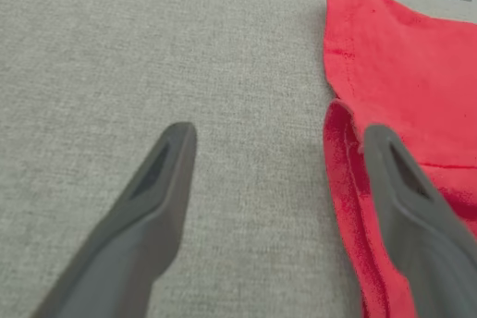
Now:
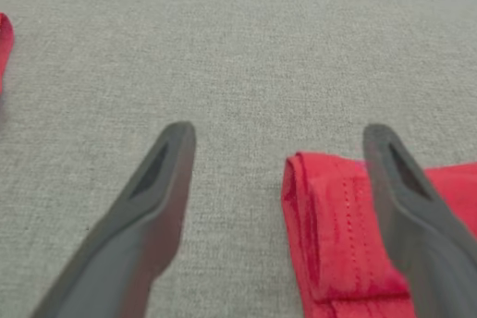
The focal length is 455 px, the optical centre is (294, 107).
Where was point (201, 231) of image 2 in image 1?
[173, 315]
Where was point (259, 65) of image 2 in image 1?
[254, 77]
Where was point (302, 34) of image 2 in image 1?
[306, 41]
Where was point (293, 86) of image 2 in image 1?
[295, 108]
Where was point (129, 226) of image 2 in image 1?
on the gripper
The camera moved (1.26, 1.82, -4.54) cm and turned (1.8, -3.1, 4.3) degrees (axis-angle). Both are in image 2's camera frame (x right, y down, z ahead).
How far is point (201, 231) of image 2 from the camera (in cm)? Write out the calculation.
Match in image 1: (173, 315)
Lens distortion: small
Without the rotation = (173, 315) rotated by (-1.8, 3.1, -4.3) degrees = (214, 338)
Parallax in y = 338 - 231 = 107 px
Pixels from centre = 338 - 107 = 231 px
Depth = (focal length × move down - pixels from centre × move ahead) / parallax = (455 × 1.82 - 231 × (-4.54)) / 107 = (828.1 - (-1048.74)) / 107 = 1876.84 / 107 = 17.5 cm
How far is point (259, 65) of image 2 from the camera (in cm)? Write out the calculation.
Match in image 1: (254, 77)
Lens distortion: small
Without the rotation = (254, 77) rotated by (-1.8, 3.1, -4.3) degrees = (277, 94)
Parallax in y = 94 - 65 = 29 px
Pixels from centre = 94 - 107 = -13 px
Depth = (focal length × move down - pixels from centre × move ahead) / parallax = (455 × 1.82 - (-13) × (-4.54)) / 29 = (828.1 - 59.02) / 29 = 769.08 / 29 = 26.5 cm
